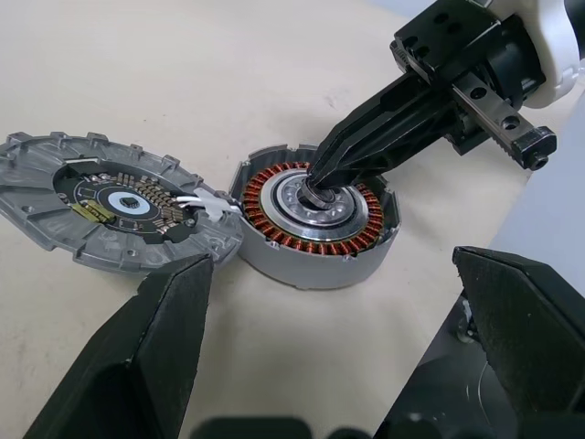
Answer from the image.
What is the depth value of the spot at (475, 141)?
approximately 17.8 centimeters
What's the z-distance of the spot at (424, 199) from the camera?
approximately 25.0 centimeters
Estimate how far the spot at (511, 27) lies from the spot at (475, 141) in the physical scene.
approximately 5.2 centimeters
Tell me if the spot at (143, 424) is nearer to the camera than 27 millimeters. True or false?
false
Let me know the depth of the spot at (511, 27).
approximately 14.2 centimeters
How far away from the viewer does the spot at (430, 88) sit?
approximately 16.1 centimeters
